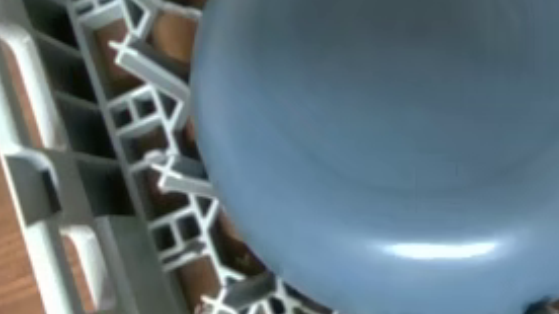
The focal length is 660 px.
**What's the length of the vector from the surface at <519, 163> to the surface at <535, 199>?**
That's roughly 1.3cm.

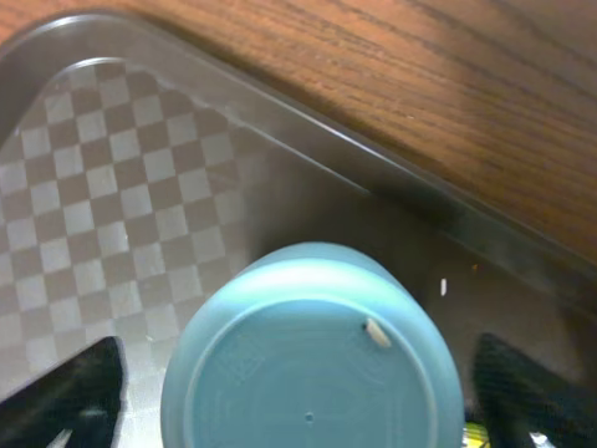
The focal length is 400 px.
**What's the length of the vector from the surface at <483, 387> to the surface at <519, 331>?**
That's roughly 9.4cm.

